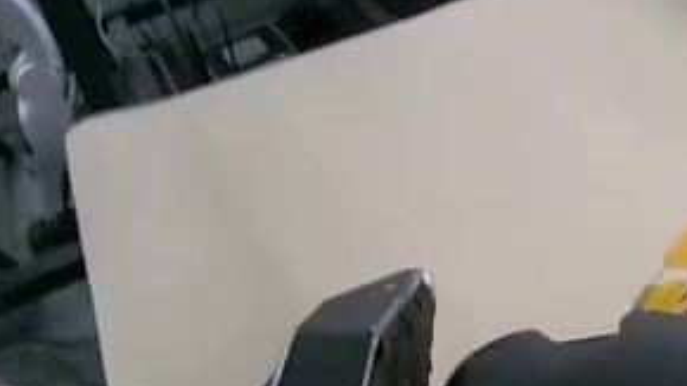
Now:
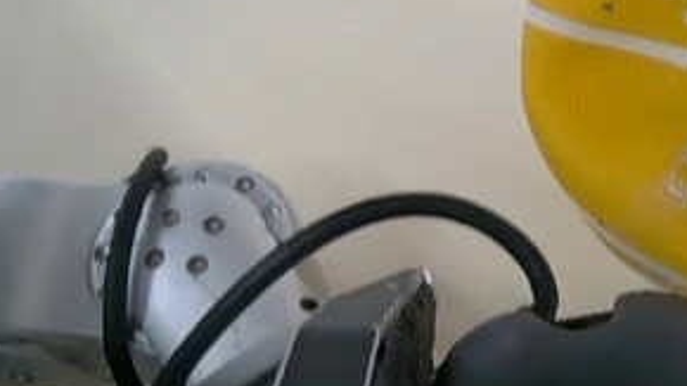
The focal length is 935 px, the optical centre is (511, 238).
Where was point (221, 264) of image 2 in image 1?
out of view
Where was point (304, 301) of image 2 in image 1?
out of view
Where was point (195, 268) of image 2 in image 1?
out of view
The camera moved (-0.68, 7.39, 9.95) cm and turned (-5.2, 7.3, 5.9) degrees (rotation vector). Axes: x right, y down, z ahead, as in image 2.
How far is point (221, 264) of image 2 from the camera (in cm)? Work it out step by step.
Match in image 1: out of view, so can't triangulate
Depth ≈ 25.5 cm
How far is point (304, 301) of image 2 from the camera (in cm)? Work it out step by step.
Match in image 1: out of view, so can't triangulate
Depth ≈ 27.4 cm
